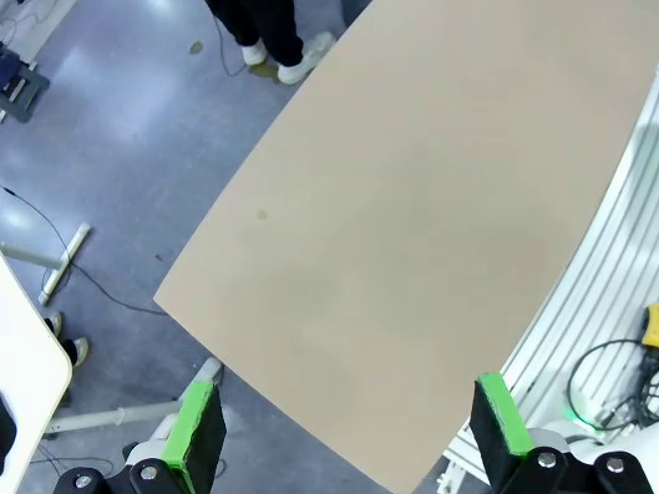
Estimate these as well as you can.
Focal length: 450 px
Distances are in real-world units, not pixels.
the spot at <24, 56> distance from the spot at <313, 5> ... 2.33 m.
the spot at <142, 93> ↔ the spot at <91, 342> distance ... 1.30 m.
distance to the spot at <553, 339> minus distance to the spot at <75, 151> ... -1.45 m.
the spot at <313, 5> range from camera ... 2.08 m.
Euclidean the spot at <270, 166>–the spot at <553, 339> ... 0.63 m.
